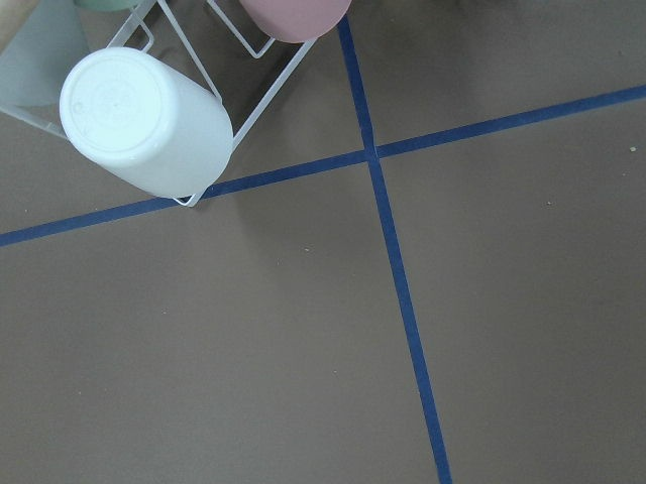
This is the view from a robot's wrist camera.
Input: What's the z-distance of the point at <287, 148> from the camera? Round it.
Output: 38 cm
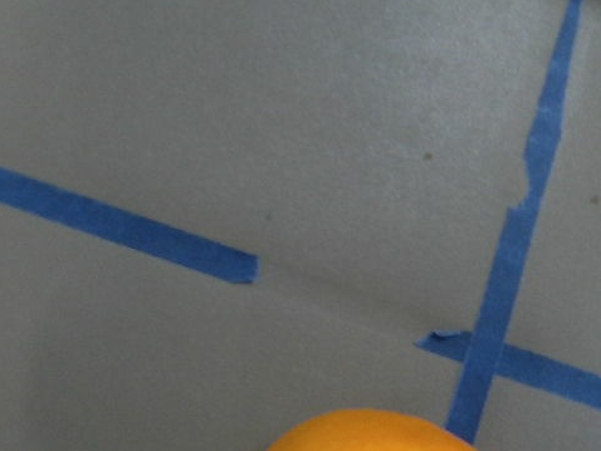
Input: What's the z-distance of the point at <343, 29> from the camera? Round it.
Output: 18 cm
